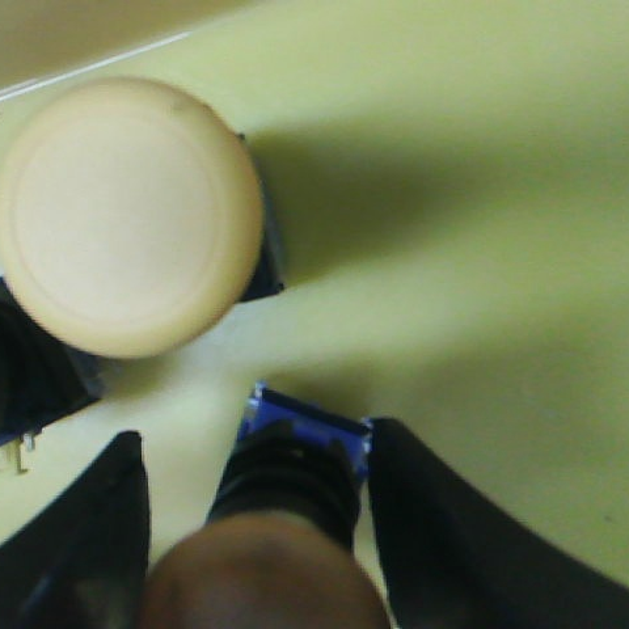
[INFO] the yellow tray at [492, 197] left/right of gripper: Right
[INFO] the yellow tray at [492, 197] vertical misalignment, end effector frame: Up by 0.039 m
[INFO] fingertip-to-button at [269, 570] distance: 0.038 m
